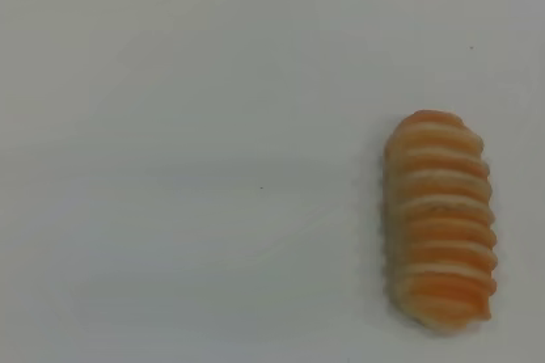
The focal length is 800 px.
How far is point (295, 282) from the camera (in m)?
0.495
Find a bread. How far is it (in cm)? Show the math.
Position in the image: (438, 218)
Endpoints: (384, 224), (494, 217)
Size in the image = √((494 − 384)² + (224 − 217)²) = 110 px
Physical size ≈ 6.6 cm
Distance from the camera = focal length × physical size ÷ size in the image = 800 × 6.6 ÷ 110 = 48.0 cm
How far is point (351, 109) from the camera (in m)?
0.556
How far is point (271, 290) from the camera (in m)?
0.491
